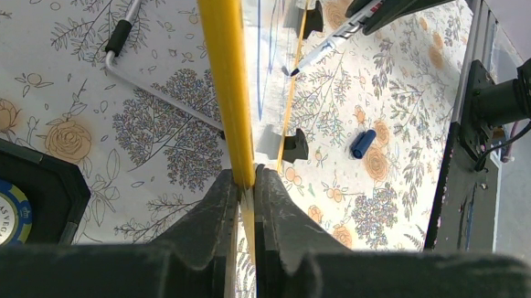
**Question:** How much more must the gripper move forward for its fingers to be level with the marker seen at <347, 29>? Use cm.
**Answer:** 13.6 centimeters

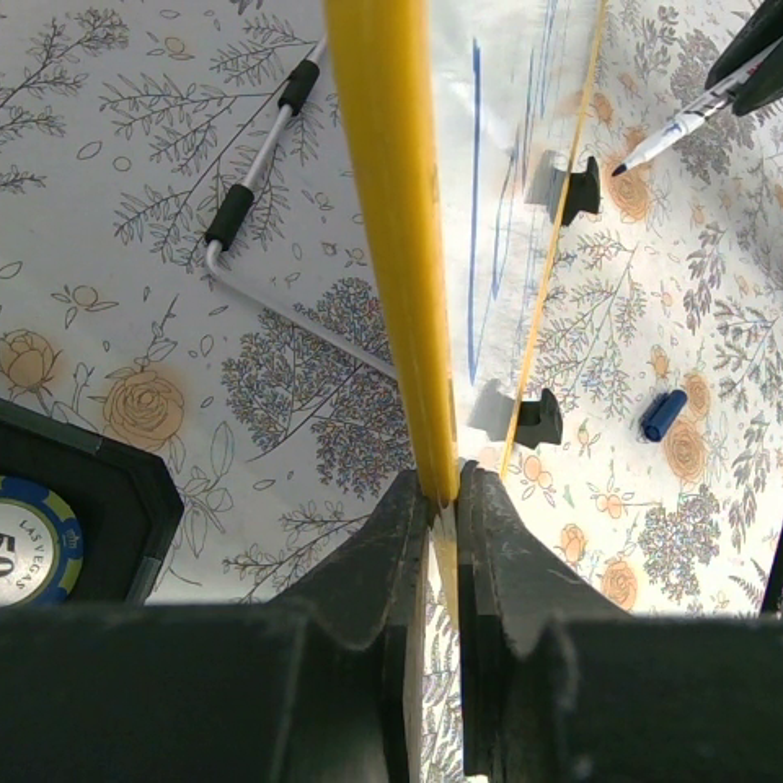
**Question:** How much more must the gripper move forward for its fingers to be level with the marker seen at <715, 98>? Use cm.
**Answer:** 20.4 centimeters

